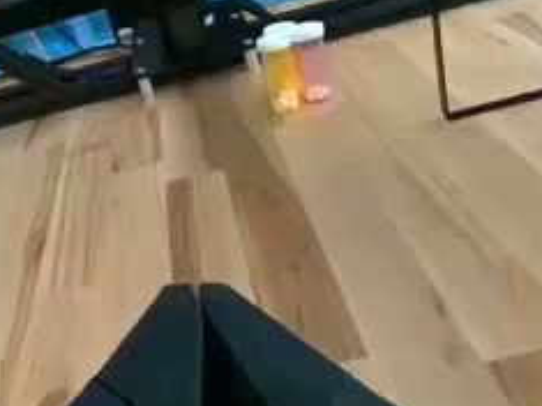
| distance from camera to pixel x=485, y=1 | 29.5 inches |
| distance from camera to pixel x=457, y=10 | 29.1 inches |
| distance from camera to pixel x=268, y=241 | 17.8 inches |
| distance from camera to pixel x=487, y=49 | 25.2 inches |
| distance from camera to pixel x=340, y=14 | 30.1 inches |
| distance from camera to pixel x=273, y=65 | 23.9 inches |
